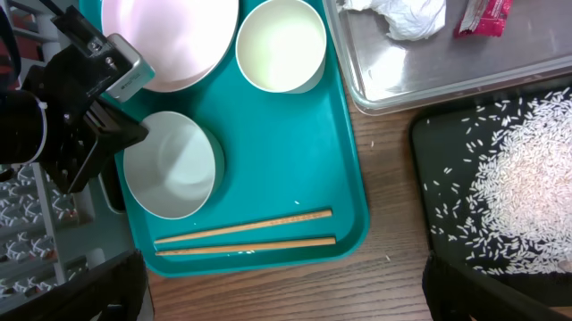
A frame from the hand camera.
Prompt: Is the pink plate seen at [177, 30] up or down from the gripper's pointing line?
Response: Up

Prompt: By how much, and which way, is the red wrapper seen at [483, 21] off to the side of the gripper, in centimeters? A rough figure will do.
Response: Right by 16 centimeters

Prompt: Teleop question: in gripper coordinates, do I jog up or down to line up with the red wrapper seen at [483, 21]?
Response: Up

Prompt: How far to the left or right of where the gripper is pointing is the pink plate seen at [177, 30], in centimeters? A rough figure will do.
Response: Left by 13 centimeters

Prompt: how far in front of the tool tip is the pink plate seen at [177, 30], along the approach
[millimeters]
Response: Approx. 312 millimeters

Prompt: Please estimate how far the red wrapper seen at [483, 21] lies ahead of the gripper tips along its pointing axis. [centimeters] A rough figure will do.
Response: Approx. 18 centimeters

